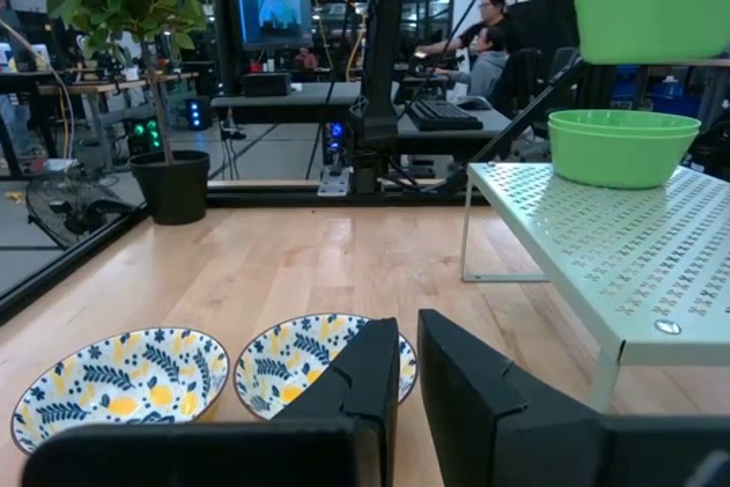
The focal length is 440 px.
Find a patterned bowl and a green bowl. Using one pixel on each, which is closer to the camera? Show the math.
Patterned bowl: at (143, 378), depth ≈ 32.0 cm
Green bowl: at (609, 161), depth ≈ 35.5 cm
Compare the depths: 32.0 < 35.5
Closer to the camera: patterned bowl
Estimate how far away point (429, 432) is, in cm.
31.6
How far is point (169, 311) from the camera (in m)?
0.46
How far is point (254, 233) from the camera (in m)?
0.67
